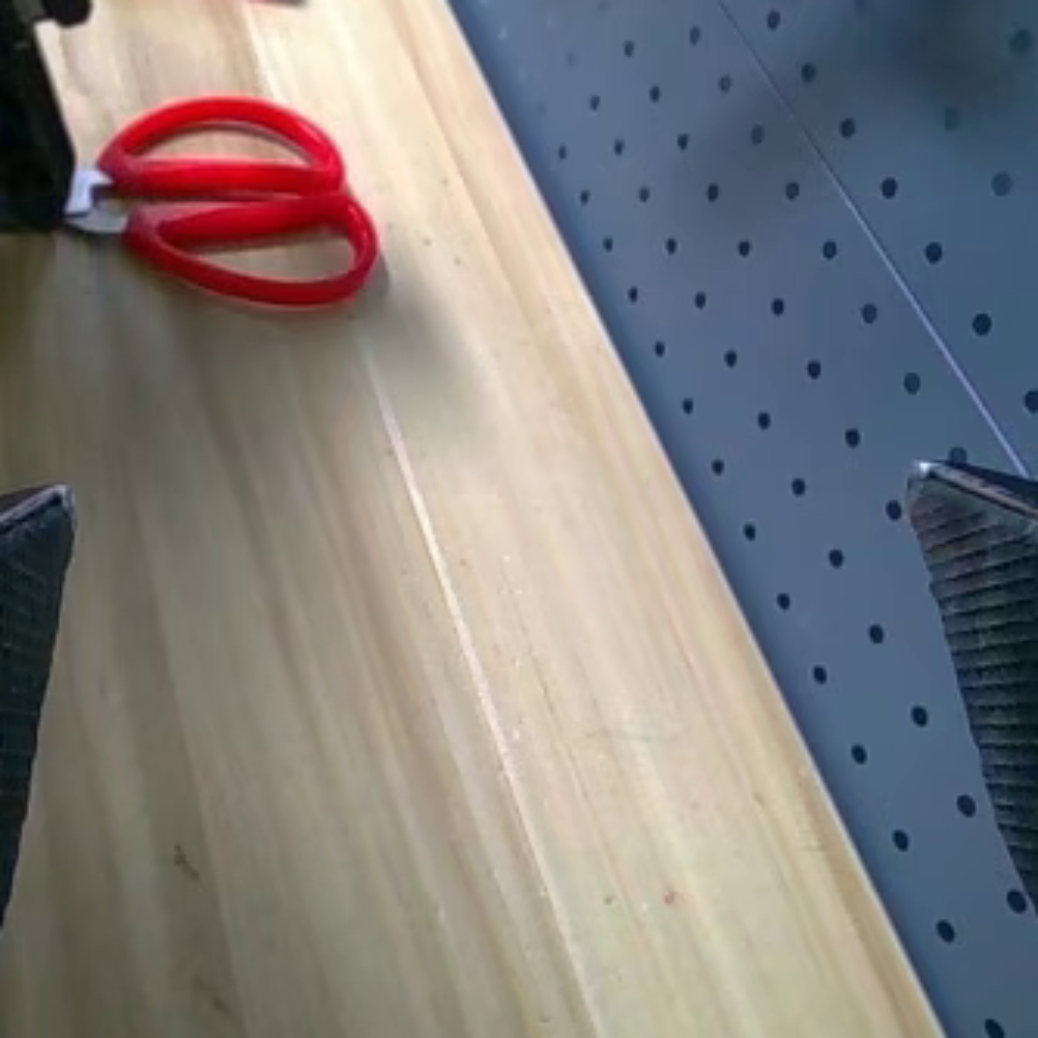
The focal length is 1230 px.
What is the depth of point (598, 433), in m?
0.40
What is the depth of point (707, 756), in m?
0.34
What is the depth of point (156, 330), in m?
0.35
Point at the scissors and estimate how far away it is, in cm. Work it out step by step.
Position in the image: (194, 209)
Endpoints: (114, 138), (375, 262)
Size in pixels = √((375 - 114)² + (262 - 138)²) = 289 px
Physical size ≈ 9.3 cm
Distance from the camera = focal length · physical size / size in pixels = 1230 · 9.3 / 289 = 39.6 cm
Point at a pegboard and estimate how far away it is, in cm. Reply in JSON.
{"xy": [974, 141], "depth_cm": 31.2}
